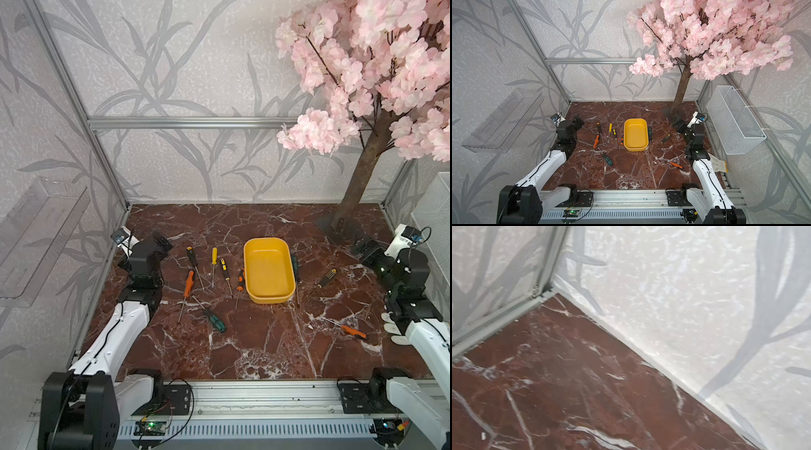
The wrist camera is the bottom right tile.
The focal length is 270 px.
how far between the spot at pixel (782,421) and the spot at pixel (667,389)
Options: 8.1 cm | 5.0 cm | 21.0 cm | 13.0 cm
21.0 cm
Find the distance between the spot at pixel (670,353) and the camera.
Options: 145.9 cm | 89.3 cm | 54.6 cm
54.6 cm
Q: distance between the spot at pixel (704,448) and the spot at pixel (493,369)?
Options: 57.9 cm | 34.2 cm
34.2 cm
How long would a straight line from the spot at pixel (670,353) to the spot at pixel (592,317) be?
Options: 16.7 cm | 28.8 cm
16.7 cm
Is the spot at pixel (782,421) less than 100 cm out from the lens?
Options: No | Yes
Yes
How much more depth does the spot at pixel (667,389) have than the spot at pixel (486,286)?
Options: 2.0 cm | 9.0 cm | 4.2 cm | 0.9 cm
9.0 cm
Depth to the spot at pixel (592,317), please.
Options: 27.6 cm | 52.6 cm
52.6 cm
Pick the farther one: the spot at pixel (493,369) or the spot at pixel (704,448).
Options: the spot at pixel (704,448) | the spot at pixel (493,369)
the spot at pixel (704,448)
